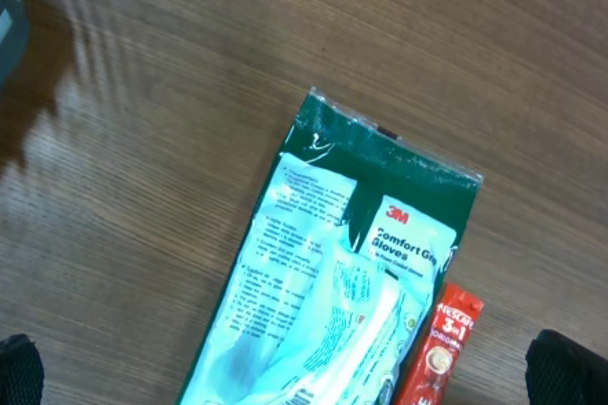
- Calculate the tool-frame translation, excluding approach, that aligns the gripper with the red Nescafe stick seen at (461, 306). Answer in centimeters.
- Right 11.4 cm and down 12.6 cm
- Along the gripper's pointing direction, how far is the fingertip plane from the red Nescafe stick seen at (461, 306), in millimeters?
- 172 mm
